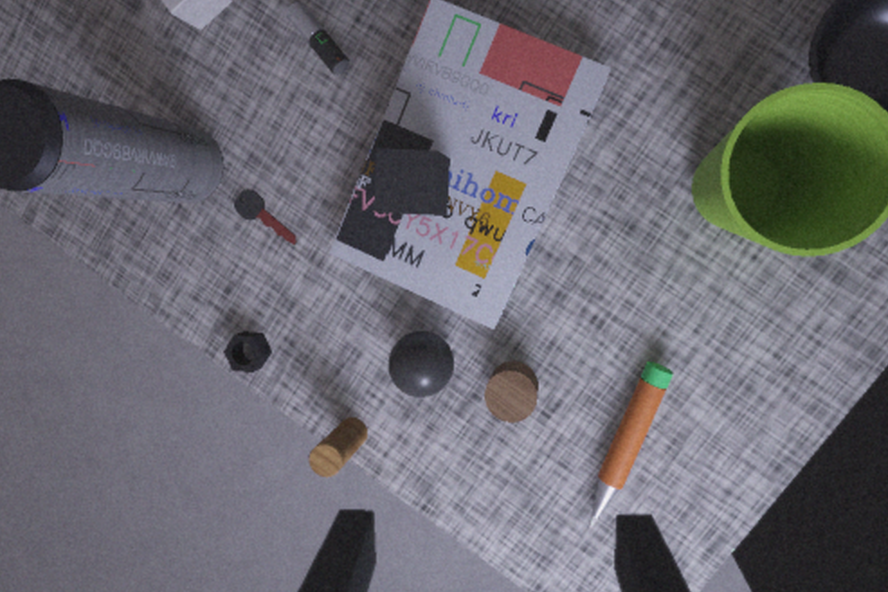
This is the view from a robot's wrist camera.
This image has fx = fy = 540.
Does the hand's line of travel pass the cube at (411,182) at a distance of 2 inches or less?
no
Does the cylinder at (337,447) lie closer than 5.5 inches to the tips of the claw?
no
find the forward offset of the ball from the fingertips along the tool axis
Measure in inches. Number only.
7.8
how far in front of the tool tip is the cylinder at (512,391), along the approach
Measure in inches. Number only.
8.1
Relative move from jaws to the cup, in inches?
right: 6.7 / up: 3.2 / forward: 7.8
Robot, is the book under 20 inches from your finger tips?
yes
How far apart are the jaw tips and the marker, in inches? Number only.
9.2
How far is the nut in front of your fingers, counting only the gripper's forward direction, in inches? Number only.
9.7
